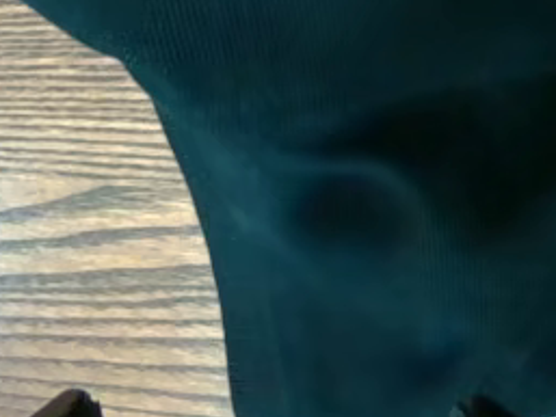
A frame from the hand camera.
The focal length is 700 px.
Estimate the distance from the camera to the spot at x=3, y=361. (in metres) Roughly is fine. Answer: The spot at x=3, y=361 sits 0.24 meters from the camera.
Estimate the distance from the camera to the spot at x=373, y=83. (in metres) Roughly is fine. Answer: The spot at x=373, y=83 sits 0.14 meters from the camera.
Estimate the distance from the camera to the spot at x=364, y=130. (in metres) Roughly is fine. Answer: The spot at x=364, y=130 sits 0.14 meters from the camera.
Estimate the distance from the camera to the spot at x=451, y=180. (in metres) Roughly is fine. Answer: The spot at x=451, y=180 sits 0.14 meters from the camera.
